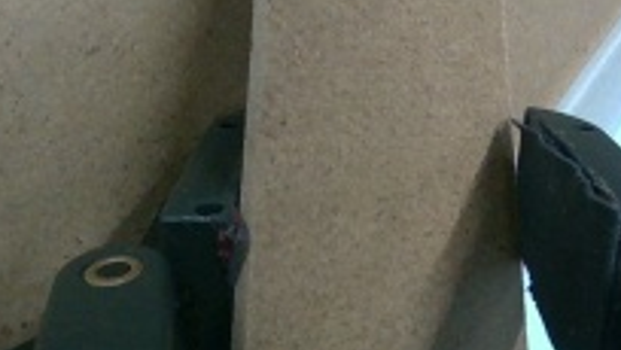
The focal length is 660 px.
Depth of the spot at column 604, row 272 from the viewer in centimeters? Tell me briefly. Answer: Around 6.9 cm.
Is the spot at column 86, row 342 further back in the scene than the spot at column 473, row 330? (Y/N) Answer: N.
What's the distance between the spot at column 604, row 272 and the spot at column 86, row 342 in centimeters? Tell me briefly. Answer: 5.2 cm or so.
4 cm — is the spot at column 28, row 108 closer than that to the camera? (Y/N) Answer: N.
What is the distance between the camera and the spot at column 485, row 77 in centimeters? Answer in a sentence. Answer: The depth is 9.3 cm.
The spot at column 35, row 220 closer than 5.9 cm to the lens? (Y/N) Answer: N.
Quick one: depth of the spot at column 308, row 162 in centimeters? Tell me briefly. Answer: Estimated at 8.1 cm.
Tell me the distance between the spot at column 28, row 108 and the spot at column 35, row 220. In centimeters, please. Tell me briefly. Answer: Somewhere around 1.7 cm.
